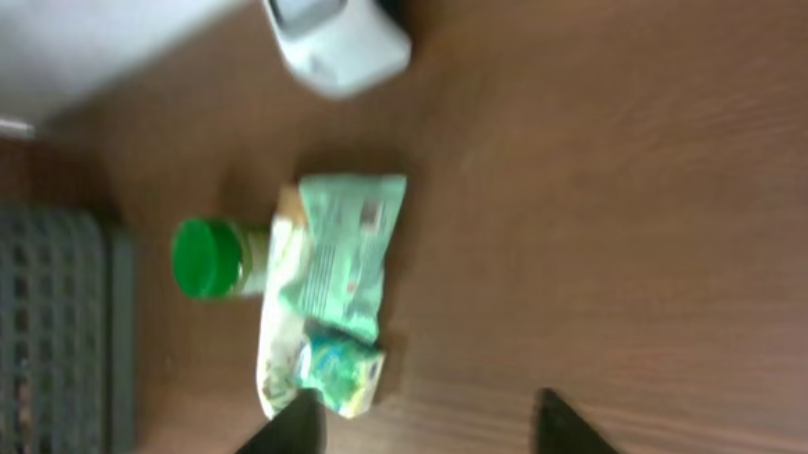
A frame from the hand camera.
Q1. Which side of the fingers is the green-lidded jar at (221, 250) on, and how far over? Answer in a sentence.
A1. The side offset from the fingertips to the green-lidded jar at (221, 250) works out to 16.2 cm to the left.

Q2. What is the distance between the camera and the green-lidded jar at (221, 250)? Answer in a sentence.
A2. Seen from the camera, the green-lidded jar at (221, 250) lies at a depth of 35.9 cm.

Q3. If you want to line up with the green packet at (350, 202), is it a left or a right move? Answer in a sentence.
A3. Relative to the gripper, the green packet at (350, 202) is on the left.

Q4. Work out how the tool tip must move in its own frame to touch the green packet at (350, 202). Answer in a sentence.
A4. In the end effector's frame, the offset from the fingertips to the green packet at (350, 202) is 5.4 cm to the left, 3.5 cm down and 24.3 cm forward.

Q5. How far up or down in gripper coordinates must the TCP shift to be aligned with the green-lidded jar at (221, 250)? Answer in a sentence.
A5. The up/down move of the end effector in its own frame that lines it up with the green-lidded jar at (221, 250) is 7.9 cm down.

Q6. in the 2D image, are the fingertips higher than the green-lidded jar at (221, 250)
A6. No.

